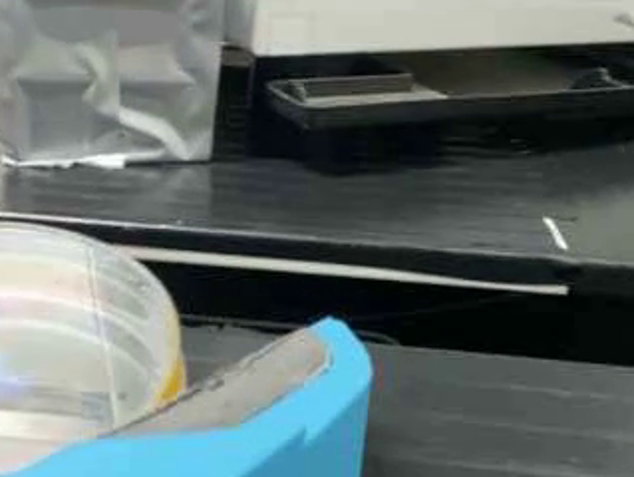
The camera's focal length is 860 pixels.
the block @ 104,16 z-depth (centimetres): 33.0
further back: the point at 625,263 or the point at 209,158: point at 209,158
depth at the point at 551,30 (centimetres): 43.2
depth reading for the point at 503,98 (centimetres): 38.0
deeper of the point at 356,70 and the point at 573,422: point at 356,70
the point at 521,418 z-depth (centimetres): 19.3
